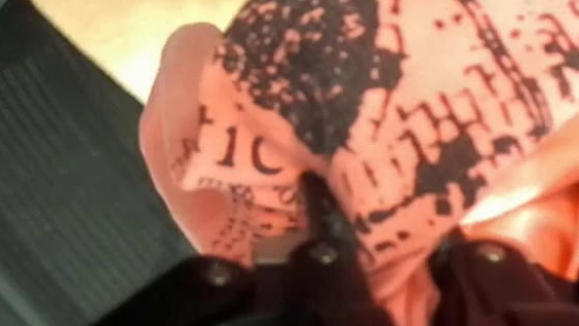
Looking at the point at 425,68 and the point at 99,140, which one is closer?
the point at 425,68

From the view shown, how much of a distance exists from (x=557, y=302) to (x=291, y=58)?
0.065 metres

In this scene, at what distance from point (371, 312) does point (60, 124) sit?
51.9 centimetres

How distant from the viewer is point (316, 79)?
0.145m

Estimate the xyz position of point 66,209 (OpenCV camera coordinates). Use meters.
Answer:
(-0.187, 0.039, 0.618)

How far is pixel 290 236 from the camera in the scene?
145mm

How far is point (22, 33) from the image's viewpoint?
0.559m

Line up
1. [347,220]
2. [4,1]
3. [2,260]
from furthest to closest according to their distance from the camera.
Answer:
[2,260]
[4,1]
[347,220]

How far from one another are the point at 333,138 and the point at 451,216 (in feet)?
0.082

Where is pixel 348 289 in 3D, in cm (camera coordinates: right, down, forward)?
(0.9, 2.0, 12.0)

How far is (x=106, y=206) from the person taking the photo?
0.610 meters

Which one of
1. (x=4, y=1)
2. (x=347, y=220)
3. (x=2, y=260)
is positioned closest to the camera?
(x=347, y=220)

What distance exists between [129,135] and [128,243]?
0.335ft

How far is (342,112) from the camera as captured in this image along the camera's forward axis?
0.463 ft

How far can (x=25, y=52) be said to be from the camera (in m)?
0.564

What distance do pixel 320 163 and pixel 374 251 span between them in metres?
0.019

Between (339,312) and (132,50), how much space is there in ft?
1.457

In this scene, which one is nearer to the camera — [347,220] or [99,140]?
[347,220]

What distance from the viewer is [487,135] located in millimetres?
136

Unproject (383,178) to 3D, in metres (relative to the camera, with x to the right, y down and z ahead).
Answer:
(0.017, 0.003, 0.137)

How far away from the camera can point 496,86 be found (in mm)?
138

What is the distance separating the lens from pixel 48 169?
60.5 cm

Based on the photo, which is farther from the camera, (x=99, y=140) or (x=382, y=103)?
(x=99, y=140)
